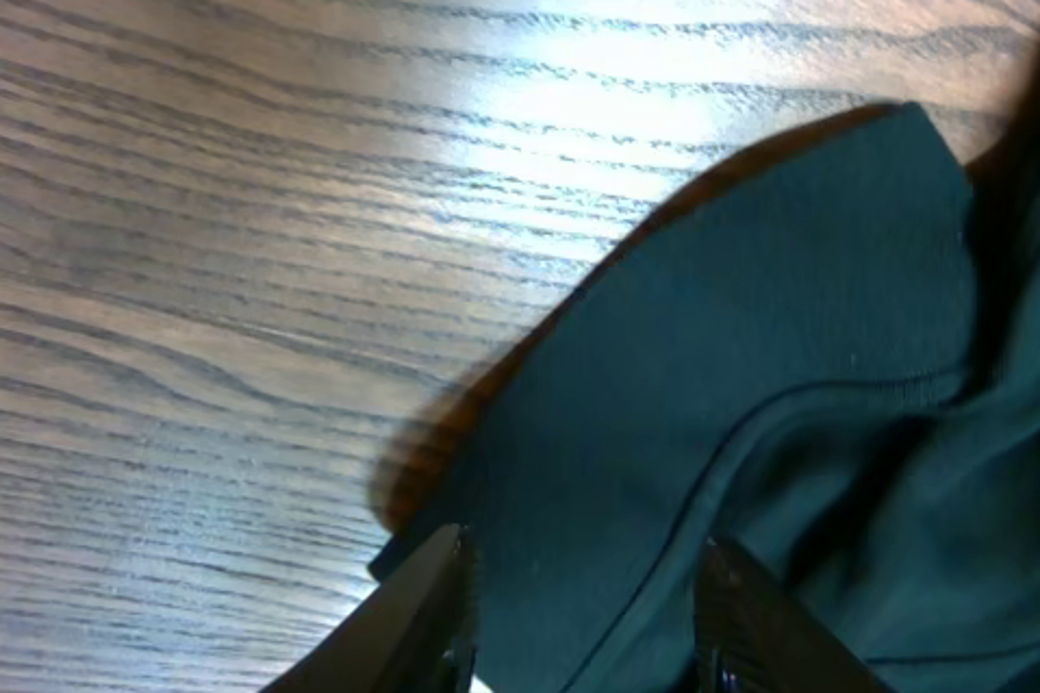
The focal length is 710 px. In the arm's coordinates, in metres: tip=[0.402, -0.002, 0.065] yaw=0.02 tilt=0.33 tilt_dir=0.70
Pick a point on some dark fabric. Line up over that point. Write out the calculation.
Dark fabric: at (795, 389)
Where the gripper would land: (511, 388)
Offset right in the picture ≈ 0.070 m
Offset up in the picture ≈ -0.005 m
Picture right, in the arm's axes = (cos(yaw), sin(yaw)) = (cos(0.02), sin(0.02)) = (1.000, 0.020)
Picture up, in the arm's axes = (-sin(yaw), cos(yaw)) = (-0.020, 1.000)
Move = offset right × picture right + offset up × picture up = 0.070 × (1.000, 0.020) + (-0.005) × (-0.020, 1.000) = (0.070, -0.004) m
New position = tip + move = (0.402, -0.002) + (0.070, -0.004) = (0.472, -0.006) m
Length of the move = √(0.070² + (-0.004)²) = 0.070 m
Lined up already (within 0.02 m)? 0.070 ≥ 0.02, so no
